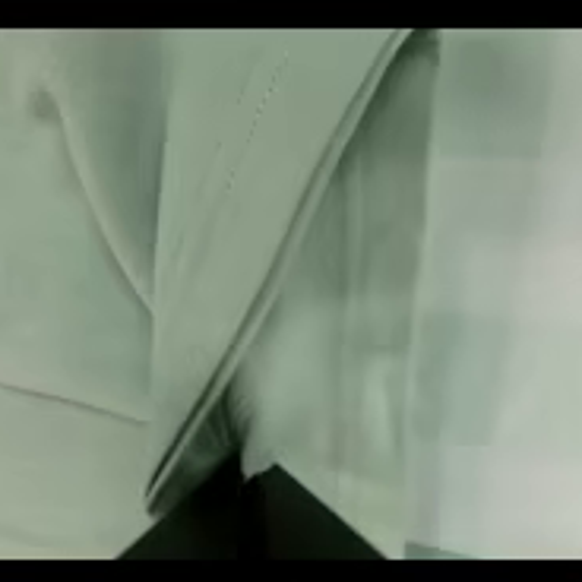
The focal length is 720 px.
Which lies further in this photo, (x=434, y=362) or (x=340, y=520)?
(x=434, y=362)

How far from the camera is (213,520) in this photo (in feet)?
0.477

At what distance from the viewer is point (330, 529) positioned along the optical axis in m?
0.142

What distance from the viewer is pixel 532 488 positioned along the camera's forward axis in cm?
21.1

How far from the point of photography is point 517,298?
0.191 meters

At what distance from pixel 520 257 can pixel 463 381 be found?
0.129 ft

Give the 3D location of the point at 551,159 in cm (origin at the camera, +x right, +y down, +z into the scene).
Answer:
(6.0, -3.0, 17.4)

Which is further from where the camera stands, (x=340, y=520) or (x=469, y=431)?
(x=469, y=431)

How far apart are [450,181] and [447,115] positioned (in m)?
0.016

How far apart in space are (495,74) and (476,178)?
0.024m

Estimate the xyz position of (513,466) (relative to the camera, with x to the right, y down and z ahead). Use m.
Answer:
(0.064, 0.051, 0.211)

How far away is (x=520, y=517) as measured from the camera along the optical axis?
0.707 ft

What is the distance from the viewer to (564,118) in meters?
0.170

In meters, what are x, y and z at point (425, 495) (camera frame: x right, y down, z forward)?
(0.041, 0.063, 0.224)

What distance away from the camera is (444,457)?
0.217 metres

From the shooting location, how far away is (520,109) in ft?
0.565

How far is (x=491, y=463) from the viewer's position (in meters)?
0.212

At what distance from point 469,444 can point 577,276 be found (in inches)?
2.31

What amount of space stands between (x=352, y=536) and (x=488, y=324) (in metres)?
0.079

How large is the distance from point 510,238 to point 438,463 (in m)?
0.073
